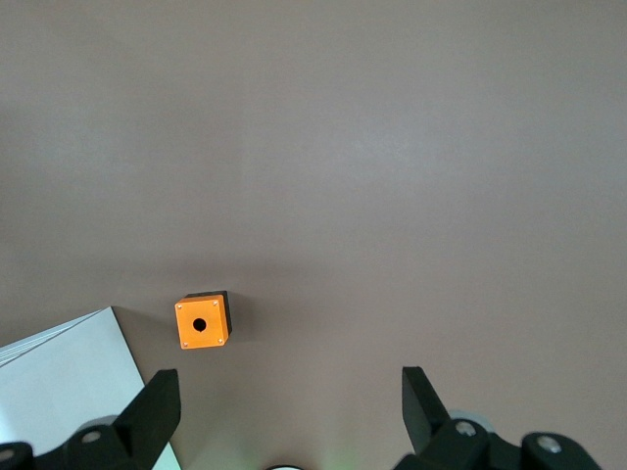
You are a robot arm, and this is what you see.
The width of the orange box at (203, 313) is 8.2 centimetres.
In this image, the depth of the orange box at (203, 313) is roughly 60.8 centimetres.
